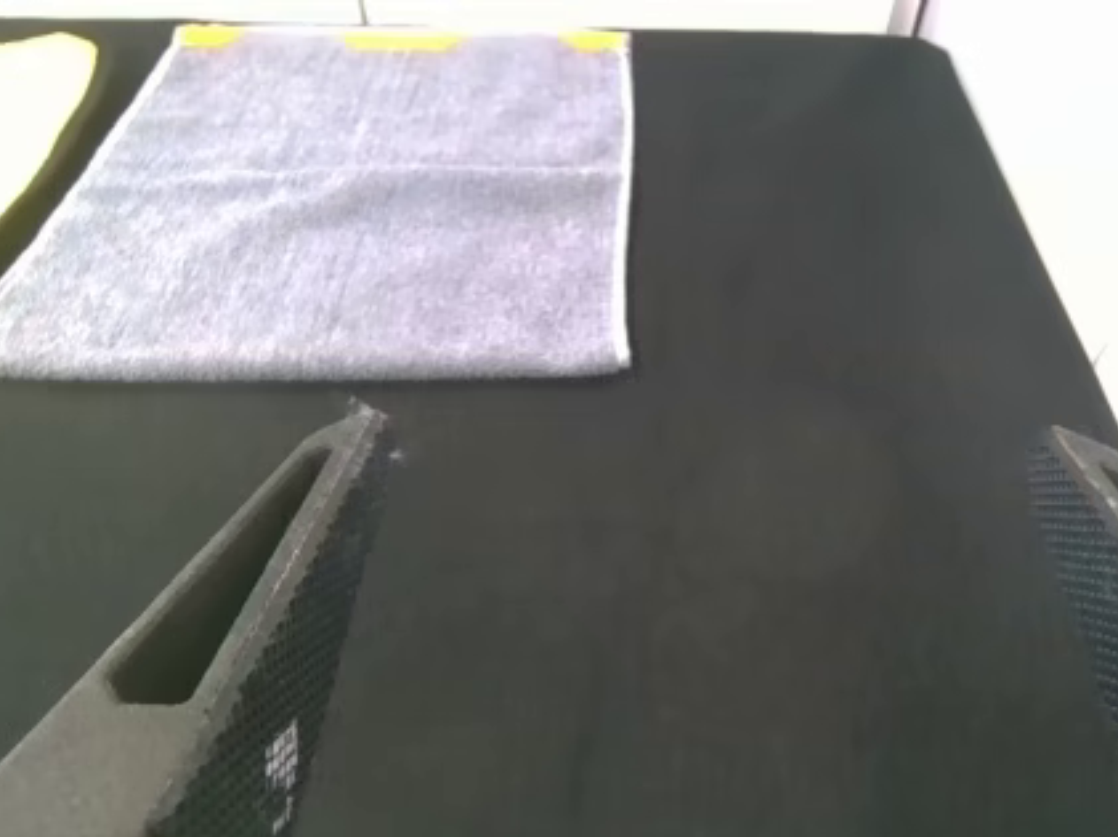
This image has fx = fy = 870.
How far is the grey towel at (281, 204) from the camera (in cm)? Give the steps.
True span ≈ 31.7 cm
Opposite edges: (62, 204), (628, 204)
Apparent span = 628 - 62 = 566 px
Distance = focal length * true span / apparent span = 870 * 31.7 / 566 = 48.7 cm
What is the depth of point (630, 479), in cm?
36.9
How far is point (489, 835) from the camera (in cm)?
27.7
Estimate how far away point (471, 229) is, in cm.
46.9
